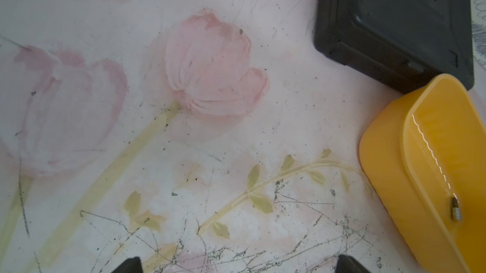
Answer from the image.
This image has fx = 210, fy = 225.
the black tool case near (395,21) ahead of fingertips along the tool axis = 0.205 m
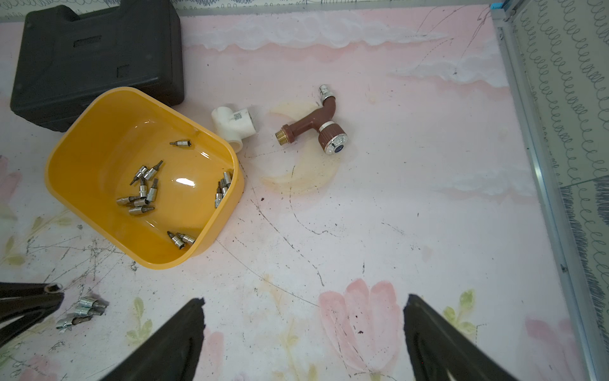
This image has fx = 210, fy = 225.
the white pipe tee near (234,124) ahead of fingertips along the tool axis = 0.252 m
